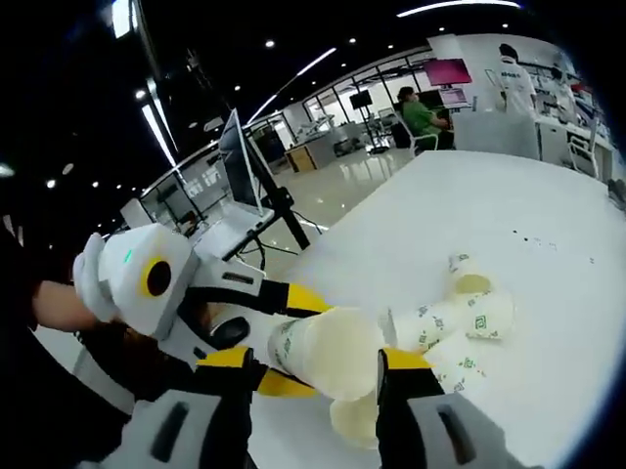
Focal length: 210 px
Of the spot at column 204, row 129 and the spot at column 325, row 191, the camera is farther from the spot at column 204, row 129.
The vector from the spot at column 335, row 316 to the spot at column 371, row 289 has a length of 26.5 centimetres.
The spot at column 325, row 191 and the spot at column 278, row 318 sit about 281.0 centimetres from each other.
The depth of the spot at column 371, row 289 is 35.9 centimetres.
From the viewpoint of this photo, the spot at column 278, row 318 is 40.1 centimetres away.
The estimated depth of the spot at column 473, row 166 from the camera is 54.0 centimetres.
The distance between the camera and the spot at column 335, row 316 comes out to 11.3 centimetres.
